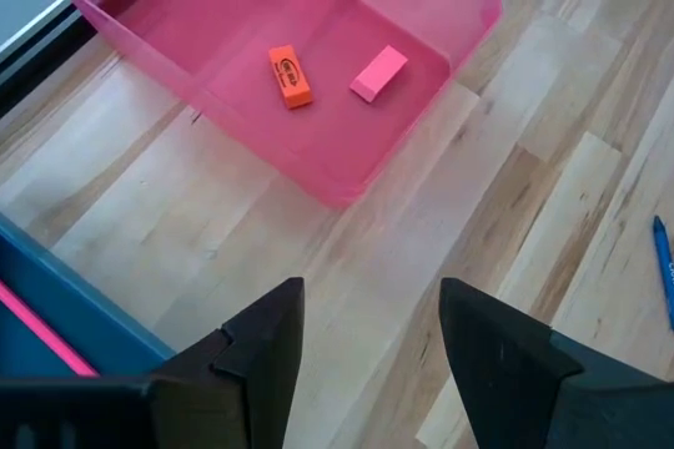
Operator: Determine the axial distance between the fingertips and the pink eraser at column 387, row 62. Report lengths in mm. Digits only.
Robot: 256
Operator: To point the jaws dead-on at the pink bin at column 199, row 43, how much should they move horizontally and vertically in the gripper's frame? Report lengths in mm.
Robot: left by 126 and up by 85
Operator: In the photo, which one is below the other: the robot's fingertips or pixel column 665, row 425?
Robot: pixel column 665, row 425
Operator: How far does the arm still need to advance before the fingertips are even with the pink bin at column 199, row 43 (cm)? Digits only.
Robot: 25.7
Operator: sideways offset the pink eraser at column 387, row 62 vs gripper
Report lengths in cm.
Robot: right by 2.5
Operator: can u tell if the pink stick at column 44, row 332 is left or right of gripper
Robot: left
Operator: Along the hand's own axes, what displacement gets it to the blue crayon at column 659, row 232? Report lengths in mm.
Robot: right by 239, down by 55 and forward by 200
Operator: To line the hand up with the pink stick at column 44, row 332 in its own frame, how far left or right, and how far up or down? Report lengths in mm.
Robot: left by 195 and down by 90
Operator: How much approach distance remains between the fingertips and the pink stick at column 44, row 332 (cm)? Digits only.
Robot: 11.4
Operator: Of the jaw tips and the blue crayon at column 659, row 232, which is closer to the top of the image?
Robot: the blue crayon at column 659, row 232
